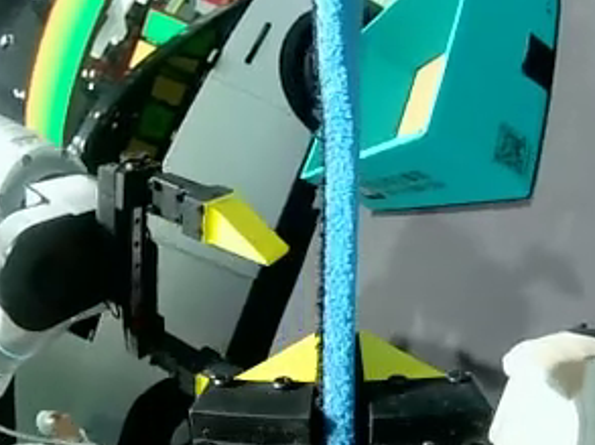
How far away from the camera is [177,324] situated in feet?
8.35

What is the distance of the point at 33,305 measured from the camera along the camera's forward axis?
0.20 m

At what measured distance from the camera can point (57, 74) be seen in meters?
5.97

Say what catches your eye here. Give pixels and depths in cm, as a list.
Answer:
- insole [336, 118]: 7.8 cm

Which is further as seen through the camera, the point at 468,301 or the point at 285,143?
the point at 285,143

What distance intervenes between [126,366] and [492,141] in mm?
2594

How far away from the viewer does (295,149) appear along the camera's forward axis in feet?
9.08

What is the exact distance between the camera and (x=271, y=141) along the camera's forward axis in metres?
2.71

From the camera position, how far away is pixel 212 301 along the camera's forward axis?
2.62 meters

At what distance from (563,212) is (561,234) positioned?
0.02m

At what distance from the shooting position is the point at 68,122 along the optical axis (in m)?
6.13

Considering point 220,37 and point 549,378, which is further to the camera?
point 220,37

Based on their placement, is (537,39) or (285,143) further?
(285,143)

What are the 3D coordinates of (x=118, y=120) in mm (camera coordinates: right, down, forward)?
(-1169, -628, 2571)

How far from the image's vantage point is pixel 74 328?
236.5 cm

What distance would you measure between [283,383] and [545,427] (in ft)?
0.61

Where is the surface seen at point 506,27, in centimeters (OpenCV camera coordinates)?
(21.9, -20.4, 38.2)

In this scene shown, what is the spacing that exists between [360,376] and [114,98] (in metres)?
2.77
